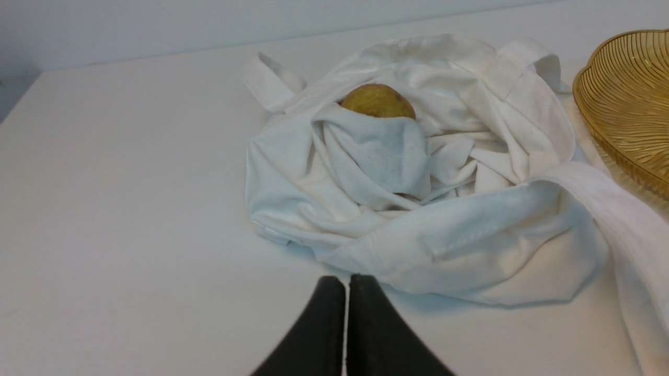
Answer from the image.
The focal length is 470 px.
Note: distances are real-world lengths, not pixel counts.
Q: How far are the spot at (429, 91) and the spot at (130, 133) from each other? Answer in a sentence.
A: Measured in 3D, the distance from the spot at (429, 91) to the spot at (130, 133) is 26.4 cm.
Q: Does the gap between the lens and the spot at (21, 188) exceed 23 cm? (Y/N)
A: Y.
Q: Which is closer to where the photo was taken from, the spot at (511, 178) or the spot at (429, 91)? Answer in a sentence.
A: The nearer to the camera, of the spot at (511, 178) and the spot at (429, 91), is the spot at (511, 178).
